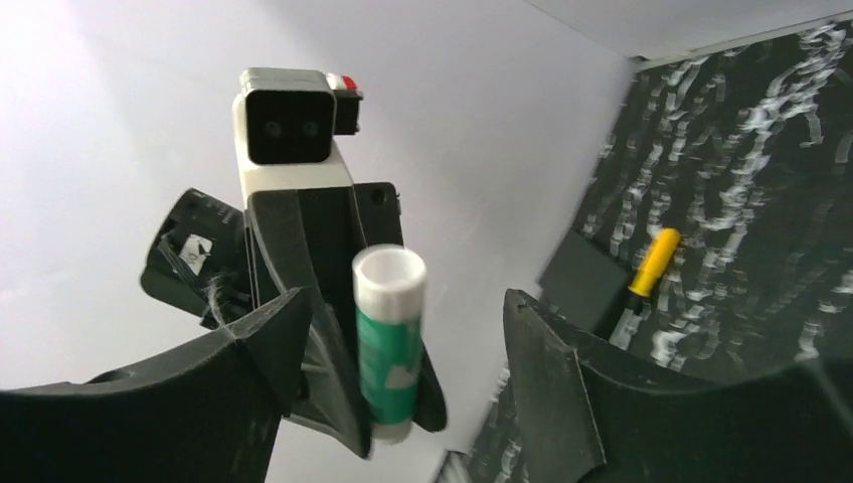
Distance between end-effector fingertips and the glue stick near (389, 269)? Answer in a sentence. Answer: The glue stick near (389, 269) sits 2.8 centimetres from the gripper's fingertips.
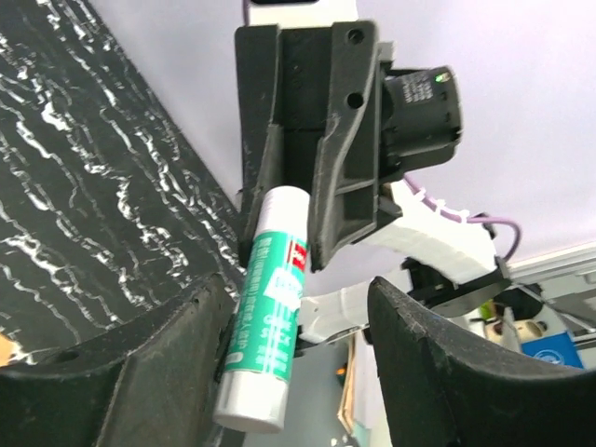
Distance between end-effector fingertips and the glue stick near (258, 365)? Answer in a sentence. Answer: The glue stick near (258, 365) sits 4.8 centimetres from the gripper's fingertips.
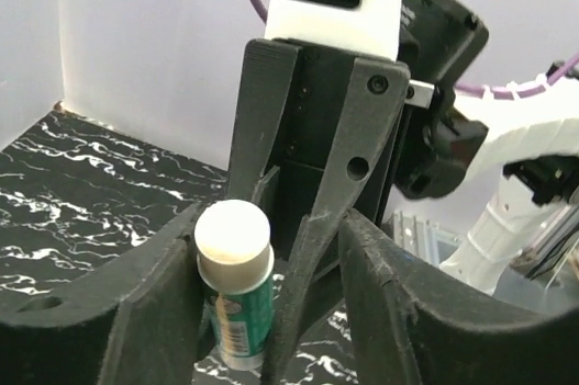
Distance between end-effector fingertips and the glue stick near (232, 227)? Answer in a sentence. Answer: The glue stick near (232, 227) sits 3.9 centimetres from the gripper's fingertips.
